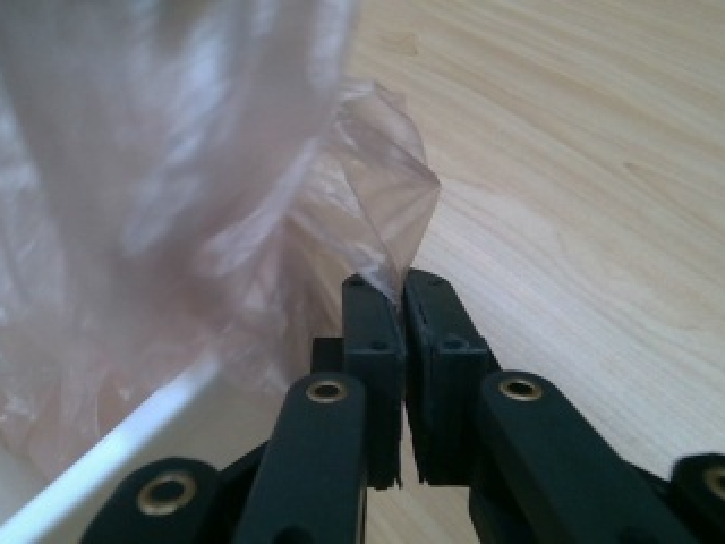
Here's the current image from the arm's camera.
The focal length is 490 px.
the surface at 322,393 depth (from camera) (inches):
3
the surface at 526,39 camera depth (inches):
14
distance camera to the surface at 347,486 (inches):
2
range the surface at 708,338 to the surface at 483,422 (inches):
8
the surface at 447,336 distance from lens (inches):
3
closer to viewer the surface at 680,112 vs the surface at 708,338:
surface at 708,338
depth reading for the surface at 483,422 (inches):
3
